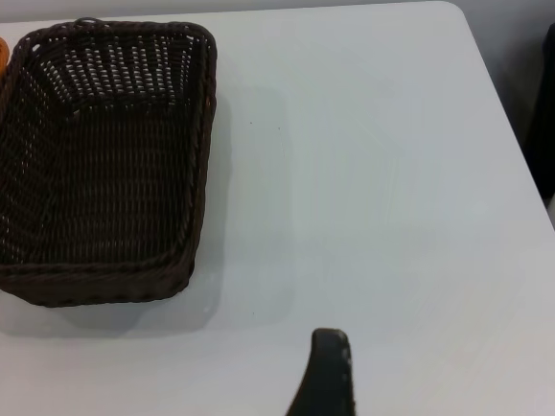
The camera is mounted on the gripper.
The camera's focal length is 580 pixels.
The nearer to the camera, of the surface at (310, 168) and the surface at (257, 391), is the surface at (257, 391).
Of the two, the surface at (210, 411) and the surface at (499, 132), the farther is the surface at (499, 132).
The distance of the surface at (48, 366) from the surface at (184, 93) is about 34 centimeters.
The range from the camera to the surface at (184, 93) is 69 centimeters.
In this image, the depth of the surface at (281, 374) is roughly 51 centimeters.
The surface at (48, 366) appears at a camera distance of 52 centimeters.
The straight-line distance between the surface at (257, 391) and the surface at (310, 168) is 25 centimeters.
